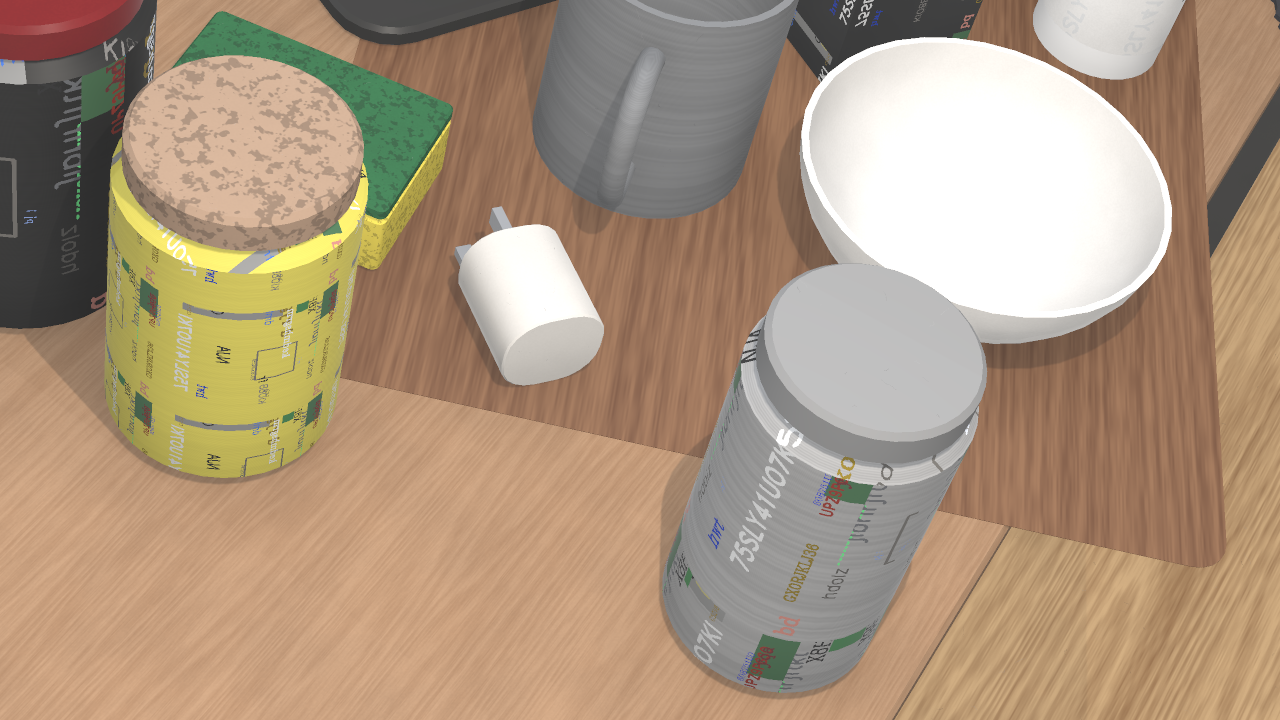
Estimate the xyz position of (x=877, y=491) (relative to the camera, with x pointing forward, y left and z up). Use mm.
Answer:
(695, -72, -40)

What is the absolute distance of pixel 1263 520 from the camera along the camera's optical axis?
6.478 feet

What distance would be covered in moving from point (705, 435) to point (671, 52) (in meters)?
0.144

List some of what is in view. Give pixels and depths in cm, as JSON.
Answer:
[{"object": "jar", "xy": [231, 264], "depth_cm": 71.2}]

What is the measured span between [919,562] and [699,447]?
0.300ft

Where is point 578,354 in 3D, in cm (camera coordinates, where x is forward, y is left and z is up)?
(85.1, 2.3, 0.2)

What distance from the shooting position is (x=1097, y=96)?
94.3 cm

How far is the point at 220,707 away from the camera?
745mm

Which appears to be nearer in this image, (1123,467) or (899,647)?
(899,647)

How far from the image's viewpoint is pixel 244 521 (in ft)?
2.599

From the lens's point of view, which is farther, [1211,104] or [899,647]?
[1211,104]

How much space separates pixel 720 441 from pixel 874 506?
0.190 feet

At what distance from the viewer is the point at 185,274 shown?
716 mm

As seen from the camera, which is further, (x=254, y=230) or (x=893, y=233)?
(x=893, y=233)

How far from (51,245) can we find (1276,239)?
64.48 inches

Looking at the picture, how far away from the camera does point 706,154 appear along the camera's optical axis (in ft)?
2.955

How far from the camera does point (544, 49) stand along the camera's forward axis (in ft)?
3.194

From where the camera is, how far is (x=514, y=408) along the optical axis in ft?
2.778
